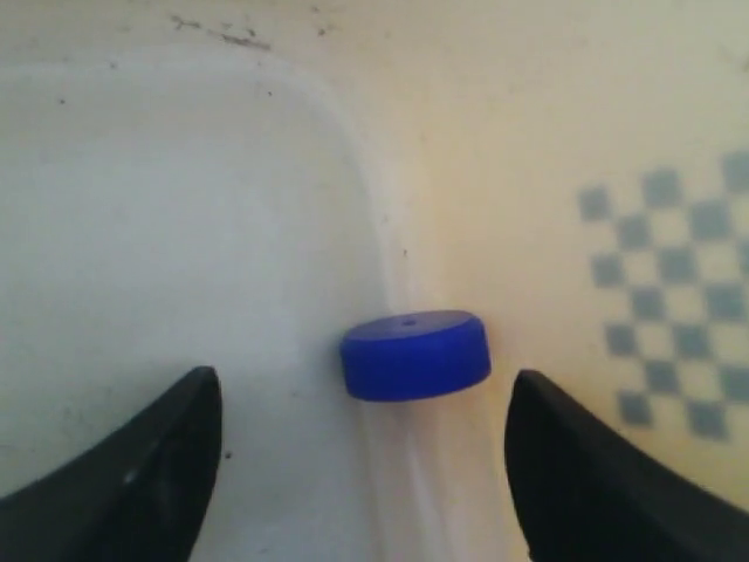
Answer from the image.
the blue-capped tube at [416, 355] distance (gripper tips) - 1.6 cm
